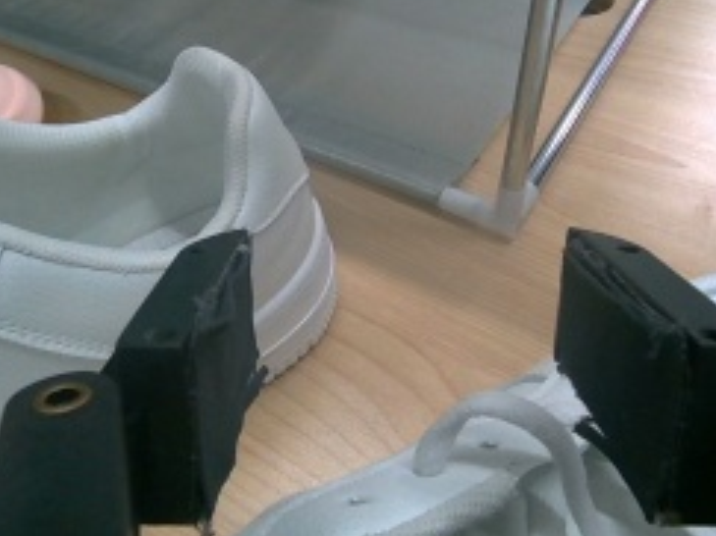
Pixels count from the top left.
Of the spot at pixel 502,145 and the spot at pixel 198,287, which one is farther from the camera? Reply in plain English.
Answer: Checking the spot at pixel 198,287 against the spot at pixel 502,145, the farther from the camera turns out to be the spot at pixel 502,145.
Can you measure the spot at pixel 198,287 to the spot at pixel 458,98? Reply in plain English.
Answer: The direct distance between the spot at pixel 198,287 and the spot at pixel 458,98 works out to 27 centimetres.
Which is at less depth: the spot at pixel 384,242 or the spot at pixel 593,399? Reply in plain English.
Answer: Depth-wise, of the spot at pixel 384,242 and the spot at pixel 593,399, the nearer is the spot at pixel 593,399.
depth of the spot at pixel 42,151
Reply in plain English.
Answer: The estimated depth of the spot at pixel 42,151 from the camera is 20 centimetres.
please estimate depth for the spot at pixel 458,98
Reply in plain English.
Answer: The depth of the spot at pixel 458,98 is 33 centimetres.
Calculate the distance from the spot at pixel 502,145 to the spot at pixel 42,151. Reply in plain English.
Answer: The straight-line distance between the spot at pixel 502,145 and the spot at pixel 42,151 is 20 centimetres.
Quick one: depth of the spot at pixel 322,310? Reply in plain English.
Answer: In camera coordinates, the spot at pixel 322,310 has a depth of 23 centimetres.
